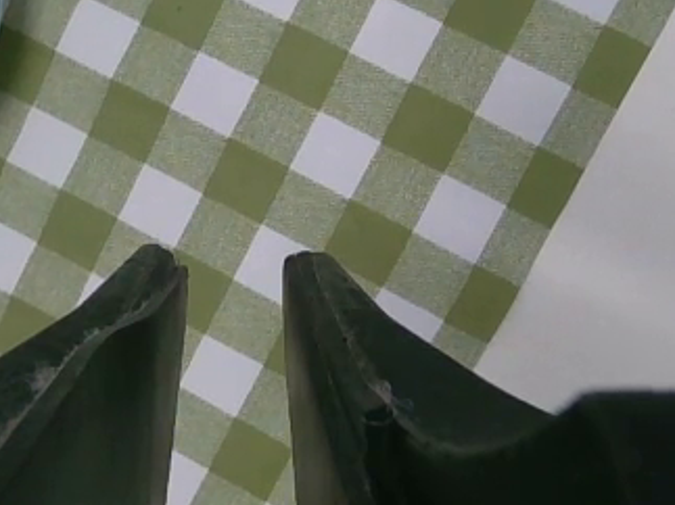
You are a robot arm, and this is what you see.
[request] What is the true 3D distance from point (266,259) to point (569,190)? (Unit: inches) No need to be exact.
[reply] 4 in or so.
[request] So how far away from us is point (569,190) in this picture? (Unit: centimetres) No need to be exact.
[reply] About 30 cm from the camera.
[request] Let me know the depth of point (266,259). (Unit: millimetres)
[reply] The camera is 309 mm from point (266,259).
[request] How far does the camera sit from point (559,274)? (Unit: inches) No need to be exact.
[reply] Looks like 12 in.
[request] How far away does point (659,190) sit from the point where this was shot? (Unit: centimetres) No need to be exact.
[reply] It's roughly 30 cm from the lens.
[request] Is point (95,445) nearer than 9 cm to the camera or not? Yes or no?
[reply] yes
